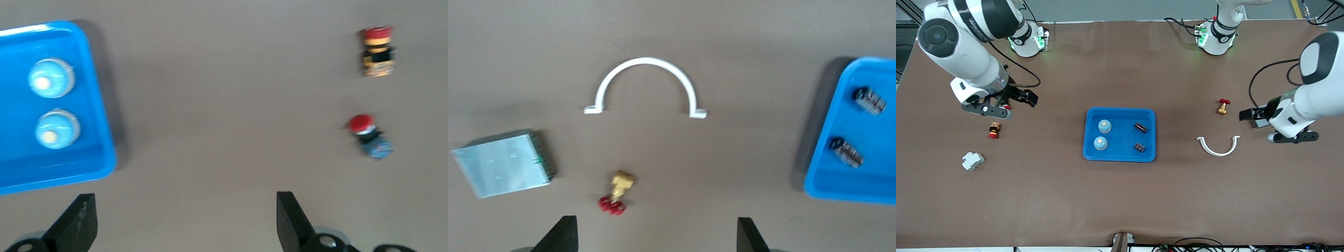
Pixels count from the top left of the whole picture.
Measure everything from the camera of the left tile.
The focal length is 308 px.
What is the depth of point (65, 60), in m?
0.494
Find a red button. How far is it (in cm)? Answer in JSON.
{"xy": [368, 136], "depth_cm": 52.1}
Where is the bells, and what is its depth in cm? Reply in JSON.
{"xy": [50, 77], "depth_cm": 46.1}
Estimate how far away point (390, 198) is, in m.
0.574
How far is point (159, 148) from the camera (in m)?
0.535
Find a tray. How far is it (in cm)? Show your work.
Pixel: (101, 124)
Endpoints: (9, 29), (35, 189)
Size in the image = sqrt((35 - 9)**2 + (189 - 29)**2) = 162 px
True size ~ 26.2 cm
Depth = focal length * true size / size in the image = 308 * 26.2 / 162 = 49.8 cm
